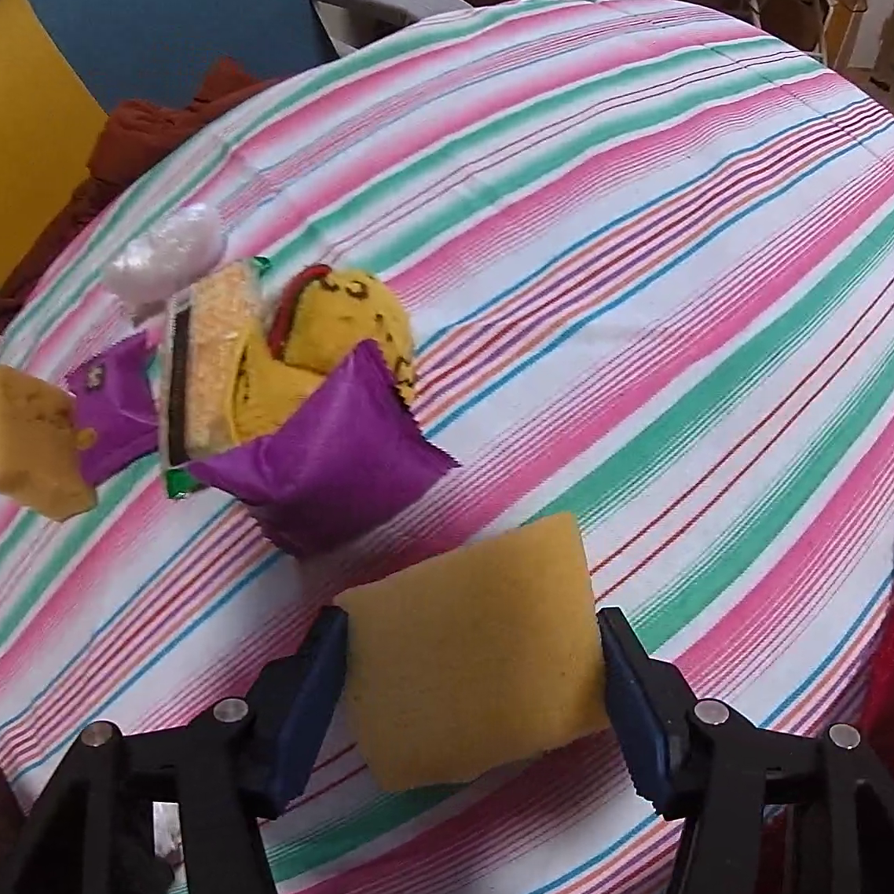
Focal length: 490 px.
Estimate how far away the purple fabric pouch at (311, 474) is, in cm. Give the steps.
Real size ≈ 5.4 cm
Edges: (253, 516), (406, 408)
Apparent size = √((406 − 253)² + (516 − 408)²) = 187 px
Depth = focal length × real size ÷ apparent size = 490 × 5.4 ÷ 187 = 14.1 cm
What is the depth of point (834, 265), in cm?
15.5
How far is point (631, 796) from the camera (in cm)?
12.3
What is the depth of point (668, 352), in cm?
15.8
